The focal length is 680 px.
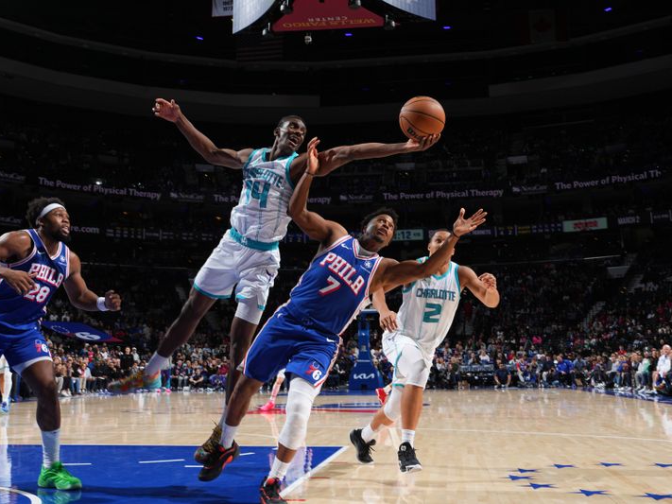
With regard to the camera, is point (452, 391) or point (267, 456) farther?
point (452, 391)

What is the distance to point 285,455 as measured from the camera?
445 cm

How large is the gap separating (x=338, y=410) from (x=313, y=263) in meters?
8.72

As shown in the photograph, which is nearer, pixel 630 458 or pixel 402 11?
pixel 630 458

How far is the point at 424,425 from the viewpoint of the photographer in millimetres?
10149

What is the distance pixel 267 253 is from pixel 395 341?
5.48 feet

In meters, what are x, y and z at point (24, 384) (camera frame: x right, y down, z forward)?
(-8.37, 3.55, 18.25)

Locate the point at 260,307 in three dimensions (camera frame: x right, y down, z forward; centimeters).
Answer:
(-63, 47, 574)

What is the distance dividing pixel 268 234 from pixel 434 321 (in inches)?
73.0

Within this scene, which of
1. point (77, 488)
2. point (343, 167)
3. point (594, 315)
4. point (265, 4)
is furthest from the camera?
point (343, 167)

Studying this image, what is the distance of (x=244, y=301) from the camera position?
225 inches

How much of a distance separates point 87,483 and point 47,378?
86 cm

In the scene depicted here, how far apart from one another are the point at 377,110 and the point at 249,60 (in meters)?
8.76

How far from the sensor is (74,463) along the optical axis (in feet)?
20.5

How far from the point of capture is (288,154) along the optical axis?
568cm

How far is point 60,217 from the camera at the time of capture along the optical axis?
537 cm

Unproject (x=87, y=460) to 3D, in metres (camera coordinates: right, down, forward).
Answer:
(-2.35, 1.98, 6.45)

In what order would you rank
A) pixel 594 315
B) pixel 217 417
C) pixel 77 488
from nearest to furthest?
pixel 77 488 → pixel 217 417 → pixel 594 315

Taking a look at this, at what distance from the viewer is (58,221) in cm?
533

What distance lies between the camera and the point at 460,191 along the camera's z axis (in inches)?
1353

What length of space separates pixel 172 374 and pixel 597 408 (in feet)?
52.8

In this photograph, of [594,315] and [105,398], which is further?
[594,315]

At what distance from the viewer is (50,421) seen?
5236 millimetres
